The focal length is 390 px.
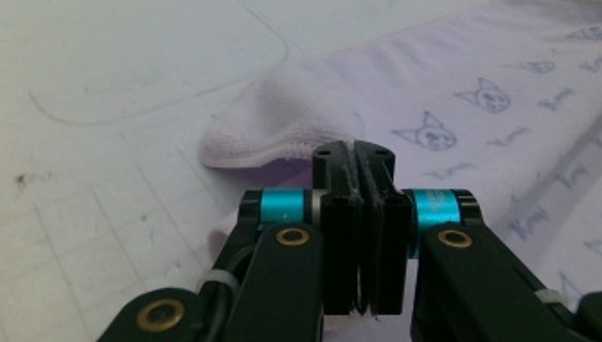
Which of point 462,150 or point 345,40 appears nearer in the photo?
point 462,150

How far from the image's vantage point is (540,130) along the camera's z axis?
19.5 cm

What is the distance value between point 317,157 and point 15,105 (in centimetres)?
16.3

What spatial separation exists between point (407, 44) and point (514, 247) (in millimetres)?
142

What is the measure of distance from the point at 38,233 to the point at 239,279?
0.111m

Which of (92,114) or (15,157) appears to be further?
(92,114)

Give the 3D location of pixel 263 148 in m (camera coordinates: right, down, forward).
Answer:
(-0.015, -0.009, 0.162)

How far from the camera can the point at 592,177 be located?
215 millimetres

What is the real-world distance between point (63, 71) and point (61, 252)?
4.28 inches

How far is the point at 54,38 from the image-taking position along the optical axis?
0.220 metres

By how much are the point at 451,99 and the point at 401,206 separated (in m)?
0.149

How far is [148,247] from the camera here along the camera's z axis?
148 millimetres

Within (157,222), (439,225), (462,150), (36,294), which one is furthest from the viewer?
(462,150)

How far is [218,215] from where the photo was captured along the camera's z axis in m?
0.162

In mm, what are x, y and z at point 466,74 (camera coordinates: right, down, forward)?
(99, -57, 228)

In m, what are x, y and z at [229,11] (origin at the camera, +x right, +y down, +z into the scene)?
(-0.050, -0.111, 0.270)

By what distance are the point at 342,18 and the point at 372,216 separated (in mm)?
242

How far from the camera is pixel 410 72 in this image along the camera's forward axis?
225 mm

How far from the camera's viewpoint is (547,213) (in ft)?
0.630

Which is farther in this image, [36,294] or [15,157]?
[15,157]

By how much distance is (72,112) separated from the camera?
0.611ft

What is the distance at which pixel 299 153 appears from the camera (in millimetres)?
160

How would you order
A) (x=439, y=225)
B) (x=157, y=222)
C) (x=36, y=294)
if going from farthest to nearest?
(x=157, y=222)
(x=36, y=294)
(x=439, y=225)
